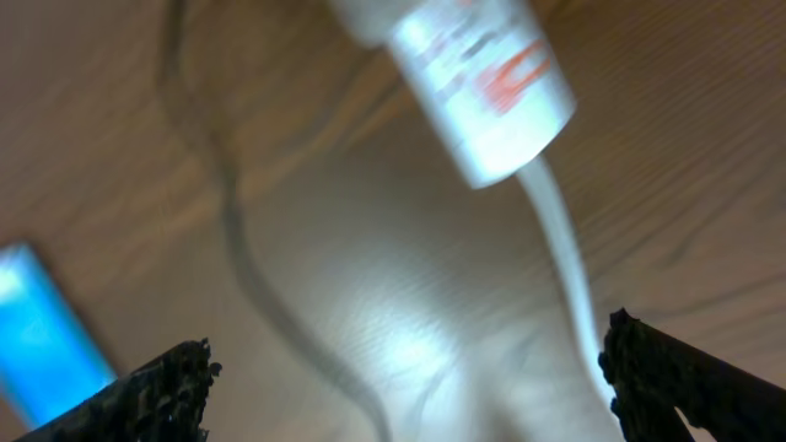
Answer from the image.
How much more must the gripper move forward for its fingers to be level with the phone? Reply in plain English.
Projected onto the approach axis, the distance from the fingertips to the phone comes to 14.4cm.
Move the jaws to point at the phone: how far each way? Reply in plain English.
The planar move that aligns the end effector with the phone is 24.7cm left and 15.2cm down.
